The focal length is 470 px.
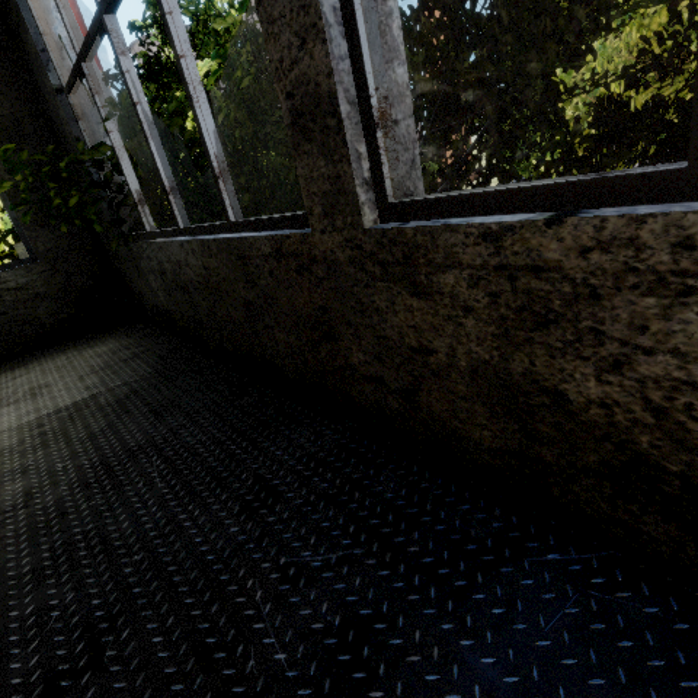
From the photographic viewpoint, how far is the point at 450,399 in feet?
5.22

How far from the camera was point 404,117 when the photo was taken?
5.41 ft

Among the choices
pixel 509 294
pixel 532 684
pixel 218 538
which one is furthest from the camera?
pixel 218 538

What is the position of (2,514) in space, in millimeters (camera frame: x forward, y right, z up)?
(2190, -1676, -804)

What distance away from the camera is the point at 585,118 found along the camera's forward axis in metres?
6.49

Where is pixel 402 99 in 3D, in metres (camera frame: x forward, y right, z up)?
(1.63, 0.18, 0.82)

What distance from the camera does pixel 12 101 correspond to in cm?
502

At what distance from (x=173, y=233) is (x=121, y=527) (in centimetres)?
233

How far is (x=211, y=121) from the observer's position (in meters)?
2.51

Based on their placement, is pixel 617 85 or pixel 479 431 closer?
pixel 479 431

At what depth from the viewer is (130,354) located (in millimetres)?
4384

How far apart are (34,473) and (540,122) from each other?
676cm

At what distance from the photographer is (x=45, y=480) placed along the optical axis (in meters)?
2.41

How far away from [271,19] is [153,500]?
188 centimetres

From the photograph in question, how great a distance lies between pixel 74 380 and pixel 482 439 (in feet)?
12.2

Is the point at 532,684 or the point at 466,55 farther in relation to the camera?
the point at 466,55

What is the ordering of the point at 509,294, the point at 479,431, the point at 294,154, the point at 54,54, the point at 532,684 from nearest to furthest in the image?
the point at 532,684
the point at 509,294
the point at 479,431
the point at 294,154
the point at 54,54

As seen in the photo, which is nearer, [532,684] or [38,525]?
[532,684]

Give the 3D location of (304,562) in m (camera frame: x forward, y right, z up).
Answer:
(1.48, -0.15, -0.71)

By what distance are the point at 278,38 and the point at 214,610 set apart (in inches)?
72.2

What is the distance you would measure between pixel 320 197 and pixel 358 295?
1.25 feet

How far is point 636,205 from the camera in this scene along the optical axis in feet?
3.26

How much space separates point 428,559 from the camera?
1380 mm
